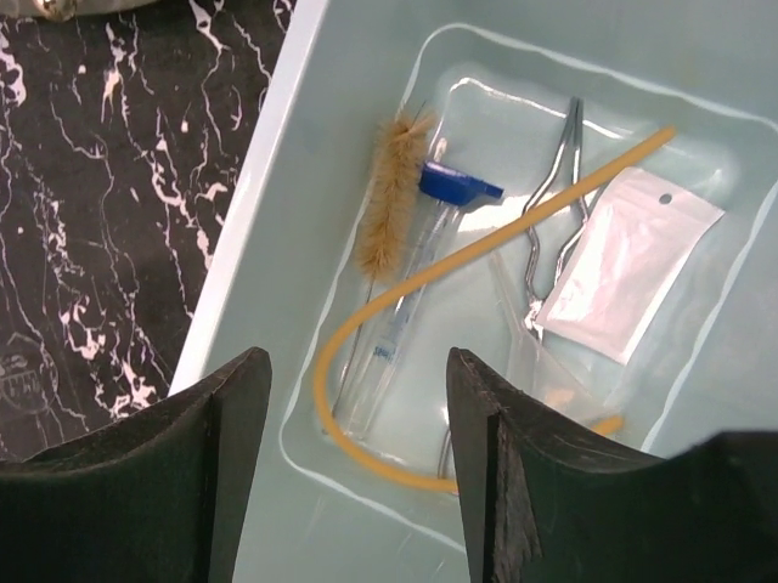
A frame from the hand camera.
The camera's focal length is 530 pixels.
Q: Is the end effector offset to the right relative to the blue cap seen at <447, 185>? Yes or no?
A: no
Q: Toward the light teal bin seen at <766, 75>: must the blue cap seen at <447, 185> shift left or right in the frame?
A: right
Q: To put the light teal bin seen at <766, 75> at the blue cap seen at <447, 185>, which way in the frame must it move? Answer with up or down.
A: down
